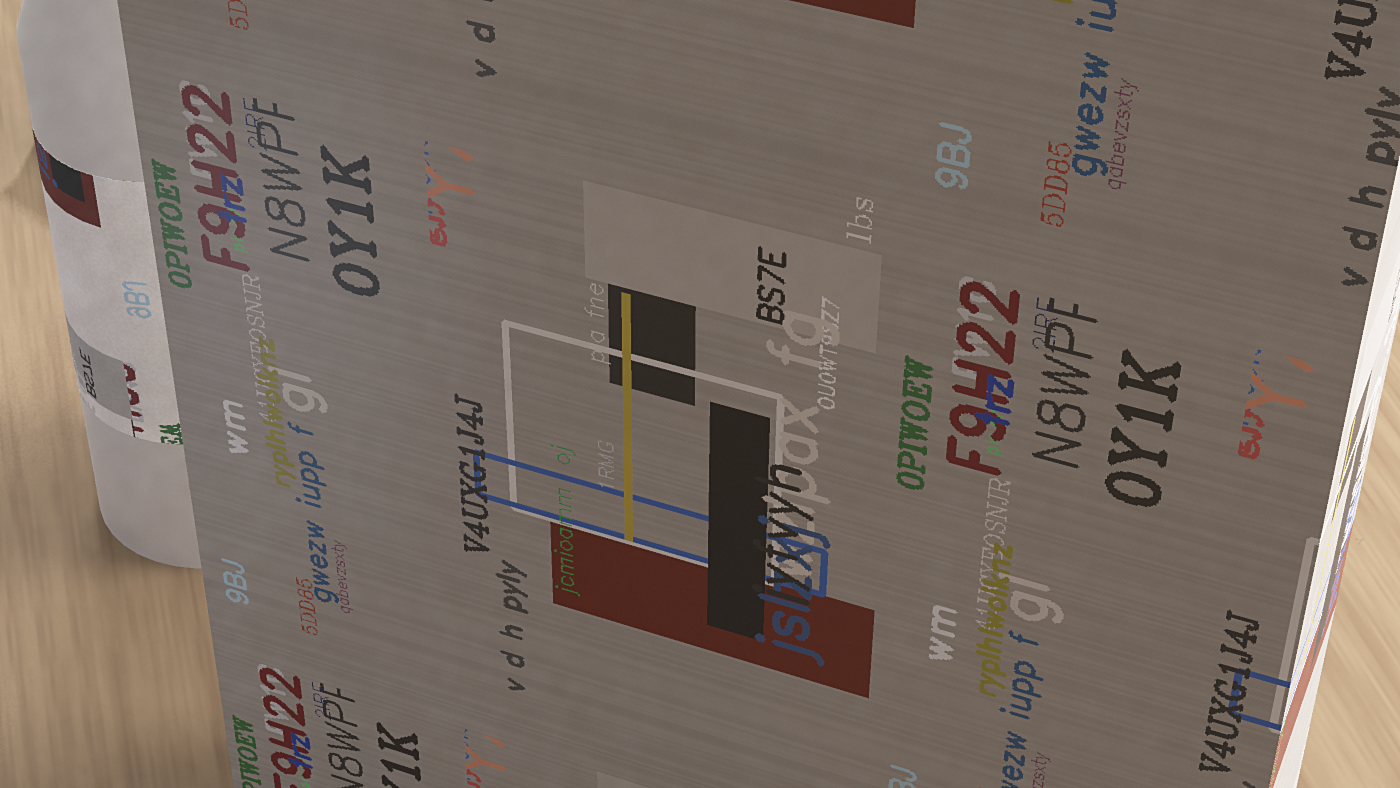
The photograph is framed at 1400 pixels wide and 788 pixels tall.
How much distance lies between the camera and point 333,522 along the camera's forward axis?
0.501 m

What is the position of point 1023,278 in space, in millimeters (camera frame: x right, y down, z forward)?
(48, -17, 405)

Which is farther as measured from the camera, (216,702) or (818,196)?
(216,702)

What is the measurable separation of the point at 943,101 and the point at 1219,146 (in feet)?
0.132

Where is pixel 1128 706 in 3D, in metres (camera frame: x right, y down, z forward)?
(0.071, 0.052, 0.450)

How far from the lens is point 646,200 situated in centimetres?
42.5

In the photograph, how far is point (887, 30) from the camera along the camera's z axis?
1.275 feet

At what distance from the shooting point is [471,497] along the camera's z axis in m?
0.482

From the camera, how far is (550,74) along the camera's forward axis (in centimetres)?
41.8

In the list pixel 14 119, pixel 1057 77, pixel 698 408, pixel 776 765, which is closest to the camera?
pixel 1057 77

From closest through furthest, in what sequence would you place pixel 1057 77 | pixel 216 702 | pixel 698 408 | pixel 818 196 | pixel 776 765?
pixel 1057 77, pixel 818 196, pixel 698 408, pixel 776 765, pixel 216 702

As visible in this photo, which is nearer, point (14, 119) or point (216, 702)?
point (216, 702)

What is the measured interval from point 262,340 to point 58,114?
0.444 feet

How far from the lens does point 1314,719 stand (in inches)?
24.77

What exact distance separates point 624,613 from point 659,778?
0.041m

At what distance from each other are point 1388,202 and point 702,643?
0.160 m

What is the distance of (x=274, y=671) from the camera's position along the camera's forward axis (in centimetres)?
53.5

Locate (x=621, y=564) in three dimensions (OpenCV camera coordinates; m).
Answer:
(-0.014, 0.030, 0.477)

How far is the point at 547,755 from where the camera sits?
51.7cm

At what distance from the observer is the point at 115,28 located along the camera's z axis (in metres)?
0.573

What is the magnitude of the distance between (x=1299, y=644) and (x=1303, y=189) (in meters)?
0.086

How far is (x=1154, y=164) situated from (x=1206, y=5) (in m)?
0.027

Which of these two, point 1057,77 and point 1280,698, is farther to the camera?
point 1280,698
